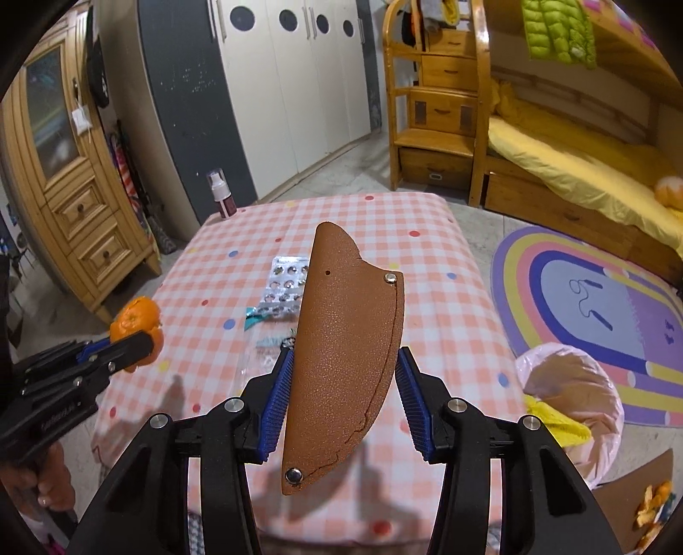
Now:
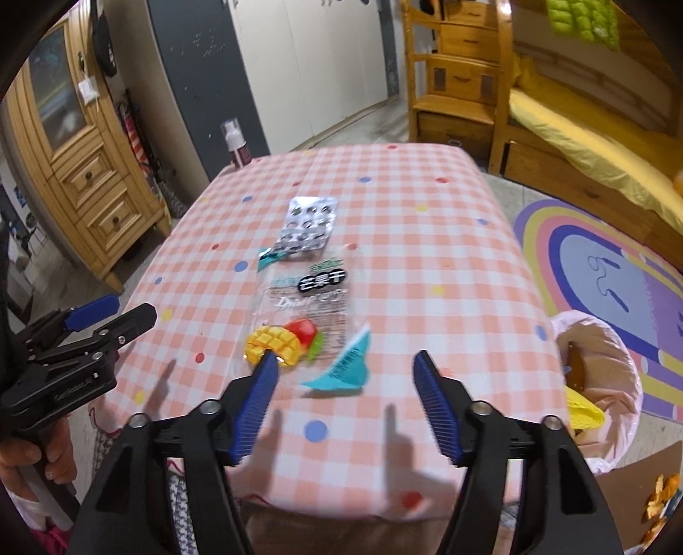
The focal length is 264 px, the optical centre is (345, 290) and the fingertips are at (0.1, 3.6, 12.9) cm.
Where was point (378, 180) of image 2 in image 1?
[355, 236]
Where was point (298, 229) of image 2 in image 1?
[280, 289]
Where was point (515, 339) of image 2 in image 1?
[476, 389]
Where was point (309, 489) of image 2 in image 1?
[295, 521]
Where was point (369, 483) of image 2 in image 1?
[345, 514]
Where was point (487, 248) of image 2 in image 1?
[454, 303]
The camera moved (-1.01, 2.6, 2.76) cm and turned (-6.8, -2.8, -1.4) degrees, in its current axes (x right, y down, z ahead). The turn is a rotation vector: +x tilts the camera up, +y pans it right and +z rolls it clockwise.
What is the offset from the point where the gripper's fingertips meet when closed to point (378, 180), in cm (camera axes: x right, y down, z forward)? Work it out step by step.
Match in image 1: (355, 236)
Lens distortion: too large to triangulate
Estimated depth ≈ 31.5 cm
Right of the camera ≈ 4.3 cm
Down from the camera ≈ -14.0 cm
Offset = (right, down, depth) − fingertips = (4.3, -14.0, 31.5) − (0.1, 3.6, 12.9) = (4.2, -17.6, 18.6) cm
Between the fingers? no
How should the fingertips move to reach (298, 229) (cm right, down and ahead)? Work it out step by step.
Match in image 1: (280, 289)
Lens distortion: too large to triangulate
Estimated depth ≈ 27.1 cm
Right of the camera ≈ -5.0 cm
Down from the camera ≈ -6.5 cm
Offset = (right, down, depth) − fingertips = (-5.0, -6.5, 27.1) − (0.1, 3.6, 12.9) = (-5.1, -10.1, 14.2) cm
Between the fingers? no
